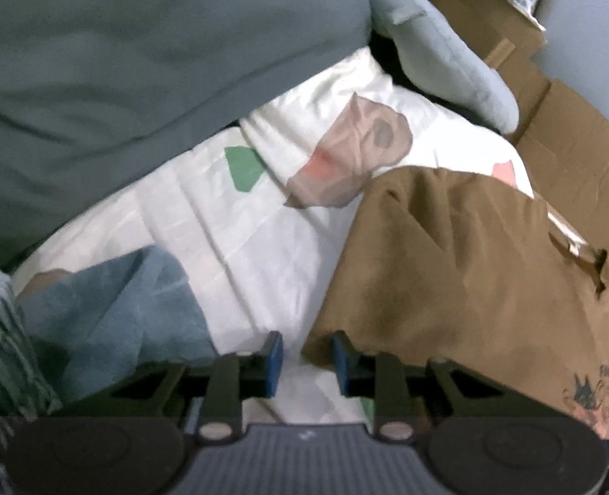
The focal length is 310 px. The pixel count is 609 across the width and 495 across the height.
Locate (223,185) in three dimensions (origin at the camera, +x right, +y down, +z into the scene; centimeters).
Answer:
(-6.0, -4.6, 22.1)

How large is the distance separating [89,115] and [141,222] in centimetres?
8.2

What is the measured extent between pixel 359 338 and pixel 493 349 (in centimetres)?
9.3

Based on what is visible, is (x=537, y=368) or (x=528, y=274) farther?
(x=528, y=274)

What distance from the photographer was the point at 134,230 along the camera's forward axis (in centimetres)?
18.1

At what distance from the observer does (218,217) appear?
199mm

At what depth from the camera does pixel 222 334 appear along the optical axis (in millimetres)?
147

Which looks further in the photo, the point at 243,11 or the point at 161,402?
the point at 243,11

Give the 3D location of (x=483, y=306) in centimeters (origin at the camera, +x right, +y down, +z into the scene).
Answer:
(12.1, 3.8, 18.0)

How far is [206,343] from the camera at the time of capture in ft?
0.45

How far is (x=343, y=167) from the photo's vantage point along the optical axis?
25.5 cm

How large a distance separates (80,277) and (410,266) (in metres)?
0.19

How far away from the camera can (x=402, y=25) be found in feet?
0.87

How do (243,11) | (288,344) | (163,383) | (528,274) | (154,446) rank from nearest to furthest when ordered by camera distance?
(154,446) < (163,383) < (288,344) < (243,11) < (528,274)

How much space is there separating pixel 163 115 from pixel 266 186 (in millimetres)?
98

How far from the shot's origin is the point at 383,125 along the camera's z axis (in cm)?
26.4

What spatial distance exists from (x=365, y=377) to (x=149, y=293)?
8.2cm

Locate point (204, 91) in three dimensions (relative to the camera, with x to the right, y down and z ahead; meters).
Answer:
(-0.077, -0.122, 0.209)

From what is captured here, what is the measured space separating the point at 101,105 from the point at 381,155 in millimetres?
223

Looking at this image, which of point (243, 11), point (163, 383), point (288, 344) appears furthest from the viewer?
point (243, 11)

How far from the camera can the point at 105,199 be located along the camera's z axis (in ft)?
0.63

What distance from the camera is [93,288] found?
0.13 metres

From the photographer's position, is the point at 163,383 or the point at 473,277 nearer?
the point at 163,383
